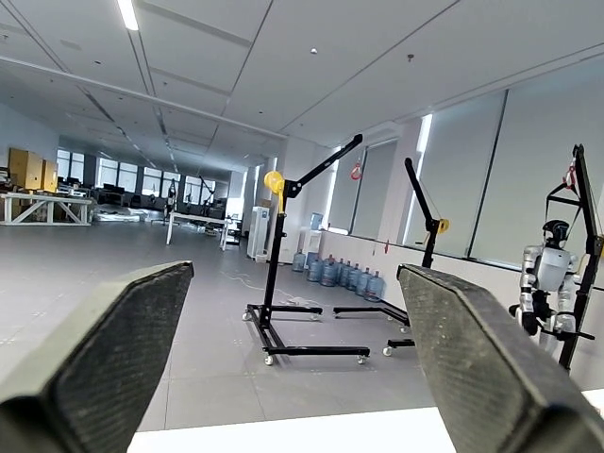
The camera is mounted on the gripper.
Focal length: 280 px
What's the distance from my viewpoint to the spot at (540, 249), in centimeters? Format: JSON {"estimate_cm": 163.3}
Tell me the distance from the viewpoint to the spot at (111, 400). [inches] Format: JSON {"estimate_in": 2.4}
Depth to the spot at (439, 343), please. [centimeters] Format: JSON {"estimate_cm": 7.3}
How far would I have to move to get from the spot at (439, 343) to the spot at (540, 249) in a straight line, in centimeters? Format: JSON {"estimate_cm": 204.3}
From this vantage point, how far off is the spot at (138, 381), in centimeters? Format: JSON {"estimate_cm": 7.1}
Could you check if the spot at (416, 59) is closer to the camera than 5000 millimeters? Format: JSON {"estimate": true}
